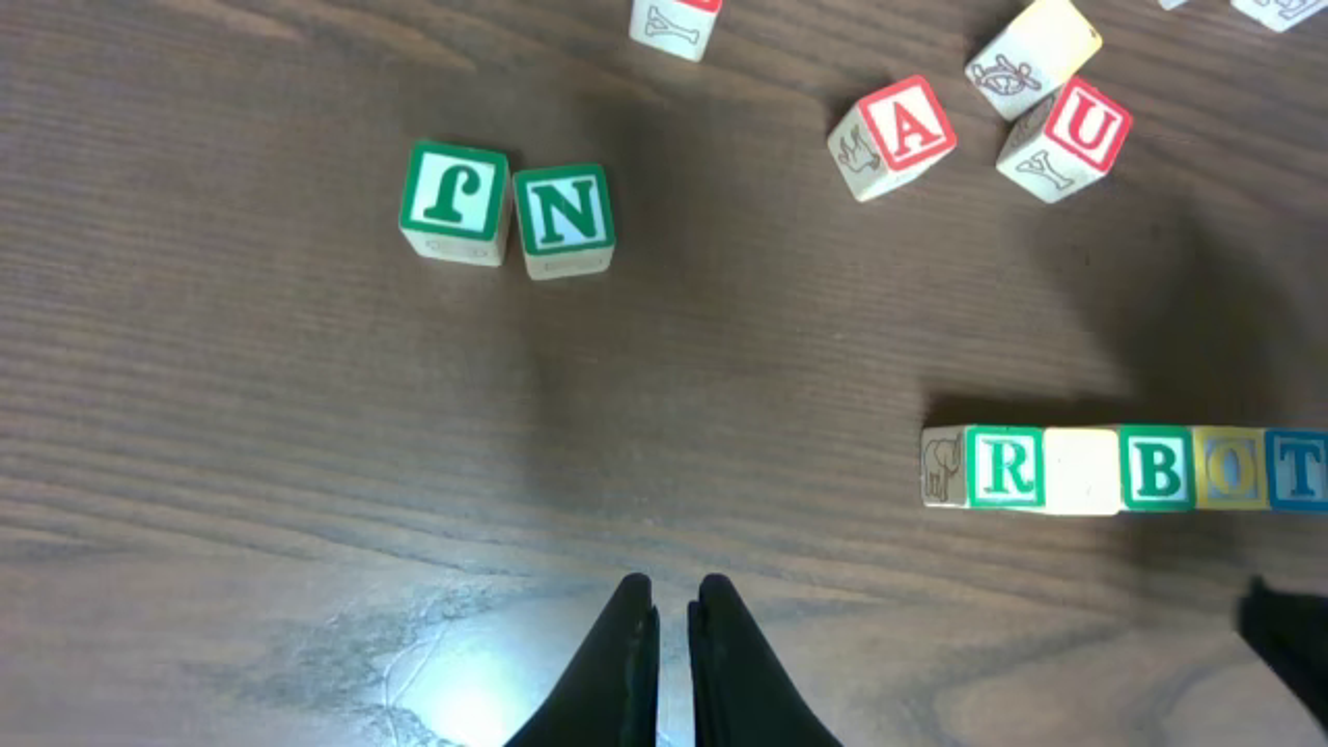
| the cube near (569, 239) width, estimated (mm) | 28 |
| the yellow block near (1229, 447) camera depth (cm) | 24 |
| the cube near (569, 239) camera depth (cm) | 22 |
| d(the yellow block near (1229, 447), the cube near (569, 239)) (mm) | 247 |
